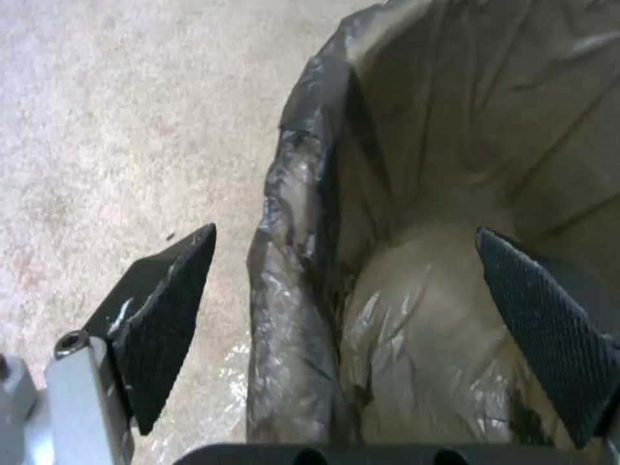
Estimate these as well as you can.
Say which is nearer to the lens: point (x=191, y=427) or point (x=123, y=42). Point (x=191, y=427).
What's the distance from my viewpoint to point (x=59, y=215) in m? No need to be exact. Around 0.36 m.
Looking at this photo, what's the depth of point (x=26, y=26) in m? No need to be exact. Around 0.46 m.
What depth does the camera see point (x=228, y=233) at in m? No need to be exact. Around 0.36 m.
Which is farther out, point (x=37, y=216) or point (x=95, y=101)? Point (x=95, y=101).
